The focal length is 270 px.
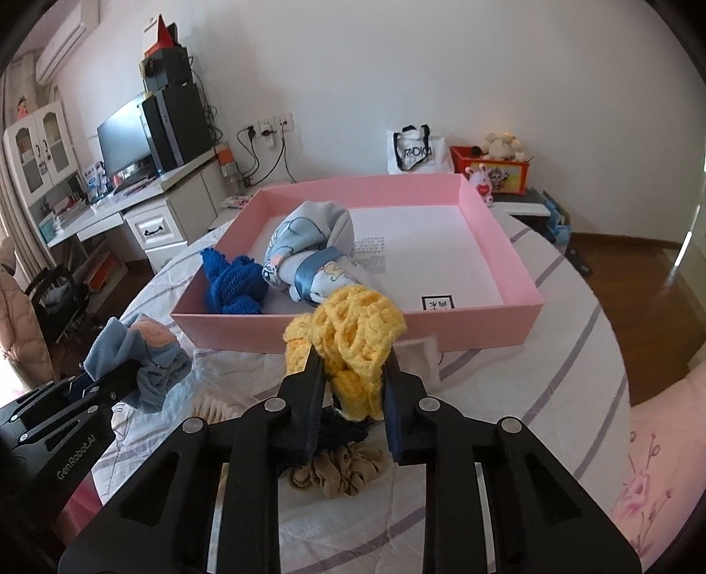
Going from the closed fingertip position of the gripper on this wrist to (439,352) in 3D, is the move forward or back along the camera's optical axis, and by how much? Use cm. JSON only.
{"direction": "forward", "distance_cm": 6.7}

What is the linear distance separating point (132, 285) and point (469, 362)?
2.495 meters

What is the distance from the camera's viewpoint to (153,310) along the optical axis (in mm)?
273

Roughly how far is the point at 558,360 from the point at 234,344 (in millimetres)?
268

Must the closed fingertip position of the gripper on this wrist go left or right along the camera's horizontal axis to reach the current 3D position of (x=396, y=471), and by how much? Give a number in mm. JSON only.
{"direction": "right", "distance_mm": 27}

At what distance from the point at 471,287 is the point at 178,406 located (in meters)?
0.285

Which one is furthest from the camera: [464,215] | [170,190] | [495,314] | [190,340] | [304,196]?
[170,190]

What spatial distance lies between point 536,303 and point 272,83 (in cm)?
139.0

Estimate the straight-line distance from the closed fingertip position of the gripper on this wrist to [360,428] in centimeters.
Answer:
4.6

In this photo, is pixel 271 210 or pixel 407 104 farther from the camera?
pixel 407 104

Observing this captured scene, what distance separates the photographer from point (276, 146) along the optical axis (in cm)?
123.6

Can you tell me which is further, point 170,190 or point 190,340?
point 170,190

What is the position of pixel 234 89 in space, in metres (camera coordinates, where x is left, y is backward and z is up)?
(0.577, -1.016, 0.982)

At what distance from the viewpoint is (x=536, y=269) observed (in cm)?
24.3

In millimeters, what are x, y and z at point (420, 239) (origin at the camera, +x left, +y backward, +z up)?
(-83, -308, 54)

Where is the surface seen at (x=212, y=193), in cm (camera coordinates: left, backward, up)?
(66.7, -115.9, 44.7)

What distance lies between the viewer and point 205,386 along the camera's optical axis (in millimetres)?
193

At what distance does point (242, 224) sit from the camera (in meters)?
0.327

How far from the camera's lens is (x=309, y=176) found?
4.425 feet

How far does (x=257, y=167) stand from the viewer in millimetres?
1317

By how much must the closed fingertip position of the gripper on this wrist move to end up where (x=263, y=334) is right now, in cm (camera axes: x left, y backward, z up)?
(6.6, -6.6, -0.1)

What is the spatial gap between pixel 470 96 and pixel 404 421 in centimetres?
140.4

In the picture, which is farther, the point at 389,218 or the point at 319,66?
the point at 319,66

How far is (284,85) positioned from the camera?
1015 millimetres

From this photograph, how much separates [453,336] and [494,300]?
0.252ft

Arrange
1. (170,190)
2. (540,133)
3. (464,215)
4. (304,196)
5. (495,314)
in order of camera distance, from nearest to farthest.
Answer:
(495,314) → (464,215) → (304,196) → (170,190) → (540,133)

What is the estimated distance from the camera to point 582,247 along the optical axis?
1.325 m
